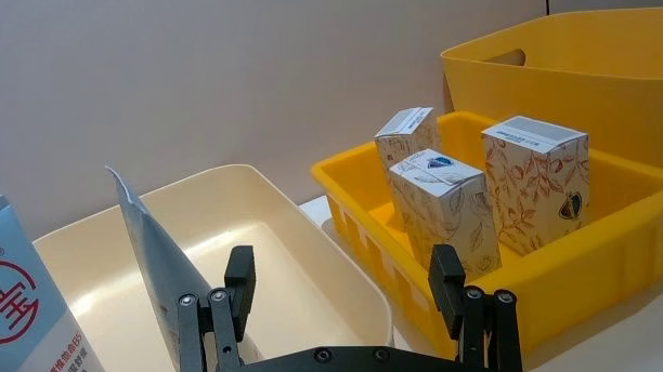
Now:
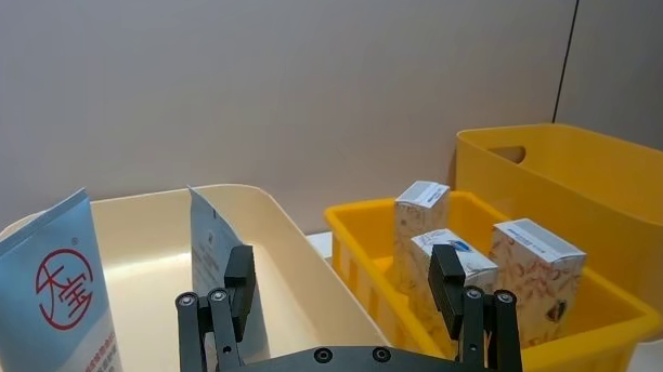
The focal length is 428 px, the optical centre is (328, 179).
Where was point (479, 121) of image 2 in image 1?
[463, 35]
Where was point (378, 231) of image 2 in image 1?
[375, 176]
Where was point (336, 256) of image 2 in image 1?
[334, 212]
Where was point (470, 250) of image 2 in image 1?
[452, 163]
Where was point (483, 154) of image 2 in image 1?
[470, 65]
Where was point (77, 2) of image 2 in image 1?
[0, 24]
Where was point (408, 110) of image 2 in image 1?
[381, 43]
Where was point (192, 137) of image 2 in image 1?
[161, 131]
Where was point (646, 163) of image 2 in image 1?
[661, 25]
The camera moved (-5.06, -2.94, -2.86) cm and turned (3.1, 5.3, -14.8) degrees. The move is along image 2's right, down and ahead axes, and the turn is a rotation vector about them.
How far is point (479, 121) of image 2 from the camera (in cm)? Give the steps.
In image 1: (463, 35)
Lens distortion: small
With the camera's turn undone = (463, 35) rotated by (-3.1, -5.3, 14.8) degrees = (447, 96)
Disparity in x = 447 - 479 = -32 px
Pixels from centre = 447 - 328 = 119 px
Depth = (focal length * move right - pixels from centre * move ahead) / disparity = (428 * (-5.06) - 119 * (-2.86)) / (-32) = (-2165.68 - (-340.34)) / (-32) = -1825.34 / (-32) = 57.0 cm
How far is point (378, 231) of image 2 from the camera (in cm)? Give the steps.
In image 1: (375, 176)
Lens distortion: small
With the camera's turn undone = (375, 176) rotated by (-3.1, -5.3, 14.8) degrees = (332, 206)
Disparity in x = 332 - 378 = -46 px
Pixels from centre = 332 - 328 = 4 px
Depth = (focal length * move right - pixels from centre * move ahead) / disparity = (428 * (-5.06) - 4 * (-2.86)) / (-46) = (-2165.68 - (-11.44)) / (-46) = -2154.24 / (-46) = 46.8 cm
